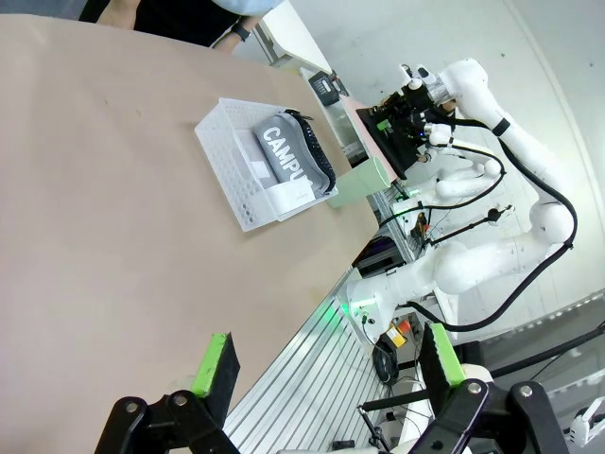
depth from camera for the spot at pixel (353, 244)
A) 0.90 m
B) 1.54 m
=> A) 0.90 m
depth from camera for the spot at pixel (562, 337)
A) 2.37 m
B) 1.32 m
=> A) 2.37 m
depth from camera for the spot at pixel (371, 84)
A) 1.09 m
B) 4.59 m
C) 2.84 m
D) 1.76 m
=> C) 2.84 m
depth from camera for the spot at pixel (543, 121)
A) 2.29 m
B) 8.34 m
C) 4.37 m
D) 1.20 m
=> A) 2.29 m
depth from camera for the spot at pixel (521, 307)
A) 2.83 m
B) 5.81 m
=> A) 2.83 m
depth from camera for the spot at pixel (480, 22)
A) 1.13 m
B) 2.22 m
=> B) 2.22 m
How far is the spot at pixel (571, 156) from me, looking through this camera?
A) 0.54 m
B) 2.26 m
C) 1.11 m
D) 0.27 m
=> B) 2.26 m
Find the real distance, not the image one, between the spot at pixel (353, 244) and the spot at pixel (521, 307).
A) 5.64 m
B) 2.88 m
C) 1.47 m
D) 0.75 m
=> B) 2.88 m
